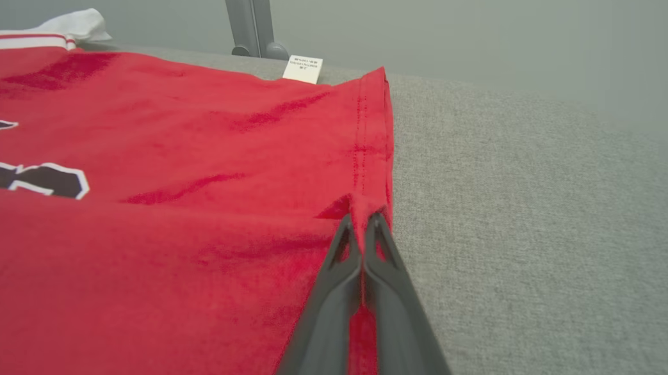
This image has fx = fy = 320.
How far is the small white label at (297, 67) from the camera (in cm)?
25.4
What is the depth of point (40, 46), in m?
0.220
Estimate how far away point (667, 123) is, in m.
0.562
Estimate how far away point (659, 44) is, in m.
0.470
